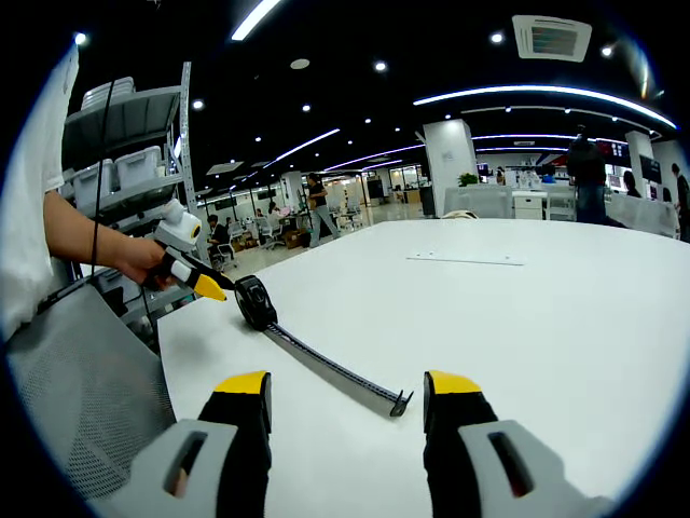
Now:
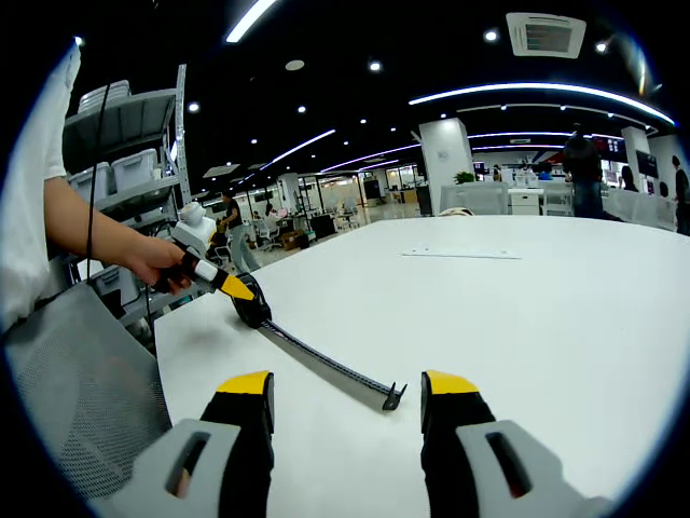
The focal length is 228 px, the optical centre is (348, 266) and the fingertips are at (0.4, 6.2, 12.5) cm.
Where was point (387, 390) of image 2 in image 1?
[395, 397]
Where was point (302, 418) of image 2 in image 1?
[305, 420]
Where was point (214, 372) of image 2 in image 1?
[217, 373]
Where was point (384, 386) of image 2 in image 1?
[391, 393]
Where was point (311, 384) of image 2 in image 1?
[315, 387]
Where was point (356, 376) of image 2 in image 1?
[363, 382]
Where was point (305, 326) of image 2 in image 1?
[307, 328]
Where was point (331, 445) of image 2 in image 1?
[337, 448]
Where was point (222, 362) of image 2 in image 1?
[226, 363]
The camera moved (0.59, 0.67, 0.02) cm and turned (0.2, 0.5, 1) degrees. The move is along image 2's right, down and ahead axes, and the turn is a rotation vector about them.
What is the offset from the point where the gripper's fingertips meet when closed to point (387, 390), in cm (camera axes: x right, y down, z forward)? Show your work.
Match in image 1: (395, 397)
Lens distortion: too large to triangulate
Estimated depth ≈ 17.3 cm
Right of the camera ≈ 3.4 cm
Down from the camera ≈ 10.6 cm
From the fingertips = (right, down, depth) - fingertips = (3.4, 10.6, 17.3) - (0.4, 6.2, 12.5) = (3.0, 4.4, 4.8) cm
Would closing now pinch that exact spot? no
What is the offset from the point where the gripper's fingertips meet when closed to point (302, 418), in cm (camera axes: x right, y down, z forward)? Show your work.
Match in image 1: (305, 420)
Lens distortion: too large to triangulate
Estimated depth ≈ 16.9 cm
Right of the camera ≈ -4.1 cm
Down from the camera ≈ 13.6 cm
From the fingertips = (right, down, depth) - fingertips = (-4.1, 13.6, 16.9) - (0.4, 6.2, 12.5) = (-4.5, 7.4, 4.4) cm
Would closing now pinch that exact spot? no
